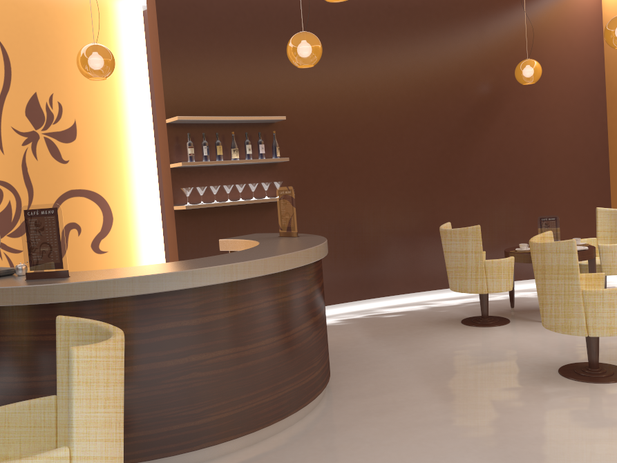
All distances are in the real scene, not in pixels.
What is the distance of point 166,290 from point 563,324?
2.72m

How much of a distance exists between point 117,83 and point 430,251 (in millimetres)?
4147

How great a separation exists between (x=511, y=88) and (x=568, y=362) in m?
4.12

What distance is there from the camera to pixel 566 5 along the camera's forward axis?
7741mm

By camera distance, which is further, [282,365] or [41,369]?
[282,365]

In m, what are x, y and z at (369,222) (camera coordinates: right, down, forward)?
(0.73, -0.11, 7.35)

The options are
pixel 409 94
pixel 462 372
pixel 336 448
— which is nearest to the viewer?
pixel 336 448

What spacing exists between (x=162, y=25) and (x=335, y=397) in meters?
3.99

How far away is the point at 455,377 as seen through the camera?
15.0ft

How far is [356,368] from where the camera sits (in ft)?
16.4

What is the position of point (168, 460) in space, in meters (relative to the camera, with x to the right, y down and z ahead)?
(-0.77, 1.26, 3.38)

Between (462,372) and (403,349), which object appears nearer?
(462,372)

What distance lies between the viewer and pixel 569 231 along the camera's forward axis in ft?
26.0

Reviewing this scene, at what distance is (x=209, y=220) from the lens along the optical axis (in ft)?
21.0

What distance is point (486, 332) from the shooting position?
5.82 meters

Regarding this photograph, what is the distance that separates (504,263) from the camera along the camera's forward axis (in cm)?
587

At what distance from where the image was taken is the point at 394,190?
293 inches

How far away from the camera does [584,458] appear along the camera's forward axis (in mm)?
3173

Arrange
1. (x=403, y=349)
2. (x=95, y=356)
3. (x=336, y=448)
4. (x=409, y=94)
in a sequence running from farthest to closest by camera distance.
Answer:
(x=409, y=94) → (x=403, y=349) → (x=336, y=448) → (x=95, y=356)

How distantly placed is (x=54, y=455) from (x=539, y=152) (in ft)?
23.3

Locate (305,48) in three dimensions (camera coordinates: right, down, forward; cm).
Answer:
(-2, -148, 495)

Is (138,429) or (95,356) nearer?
(95,356)

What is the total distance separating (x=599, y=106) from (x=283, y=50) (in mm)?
4154
